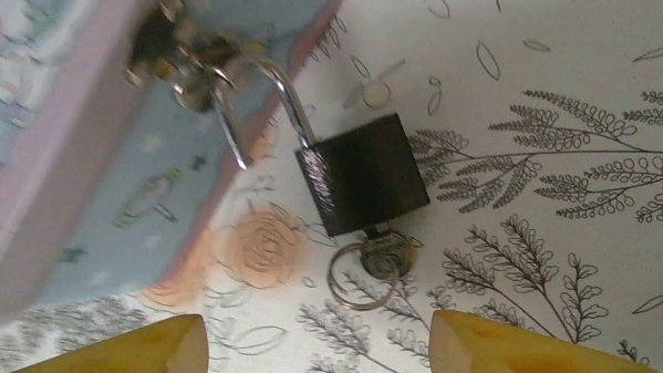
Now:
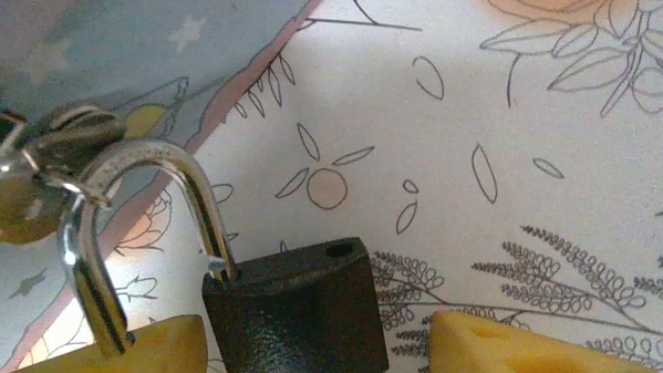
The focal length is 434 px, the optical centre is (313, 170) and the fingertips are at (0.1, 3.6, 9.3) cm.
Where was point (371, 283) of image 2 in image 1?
[404, 138]
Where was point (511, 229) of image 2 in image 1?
[515, 95]
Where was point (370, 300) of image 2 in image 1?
[407, 150]
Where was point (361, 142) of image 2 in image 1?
[395, 59]
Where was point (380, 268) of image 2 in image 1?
[420, 141]
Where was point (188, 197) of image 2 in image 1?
[283, 99]
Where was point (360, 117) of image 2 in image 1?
[392, 43]
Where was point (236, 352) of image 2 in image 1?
[319, 194]
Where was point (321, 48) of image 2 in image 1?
[361, 5]
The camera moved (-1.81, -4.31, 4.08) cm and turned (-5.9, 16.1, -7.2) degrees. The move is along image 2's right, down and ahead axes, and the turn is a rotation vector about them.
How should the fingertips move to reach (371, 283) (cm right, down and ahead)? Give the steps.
Match in image 1: (404, 138)
Lens distortion: small
Without the rotation = (404, 138) rotated by (5.9, -16.1, 7.2) degrees = (287, 97)
Shift in y = 97 − 283 = -186 px
Pixels from centre = 97 − 170 = -73 px
Depth = (focal length × move down − pixels from centre × move ahead) / shift = (434 × (-4.31) − (-73) × 4.08) / (-186) = (-1870.54 − (-297.84)) / (-186) = -1572.7 / (-186) = 8.5 cm
Right of the camera = (x − centre x) × depth / focal length = (371 − 313) × 8.5 / 434 = 1.1 cm
Down from the camera = (y − centre y) × depth / focal length = (283 − 170) × 8.5 / 434 = 2.2 cm
From the fingertips = (right, down, depth) − fingertips = (1.1, 2.2, 8.5) − (0.1, 3.6, 9.3) = (1.0, -1.4, -0.8) cm
Is that point where the fingertips would close? maybe
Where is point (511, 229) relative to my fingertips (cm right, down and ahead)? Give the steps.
Match in image 1: (515, 95)
Lens distortion: small
Without the rotation = (515, 95) rotated by (5.9, -16.1, 7.2) degrees = (393, 74)
Shift in y = 74 − 229 = -155 px
Pixels from centre = 74 − 170 = -96 px
Depth = (focal length × move down − pixels from centre × move ahead) / shift = (434 × (-4.31) − (-96) × 4.08) / (-155) = (-1870.54 − (-391.68)) / (-155) = -1478.86 / (-155) = 9.5 cm
Right of the camera = (x − centre x) × depth / focal length = (511 − 313) × 9.5 / 434 = 4.3 cm
Down from the camera = (y − centre y) × depth / focal length = (229 − 170) × 9.5 / 434 = 1.3 cm
From the fingertips = (right, down, depth) − fingertips = (4.3, 1.3, 9.5) − (0.1, 3.6, 9.3) = (4.2, -2.3, 0.2) cm
Is that point where the fingertips would close? no
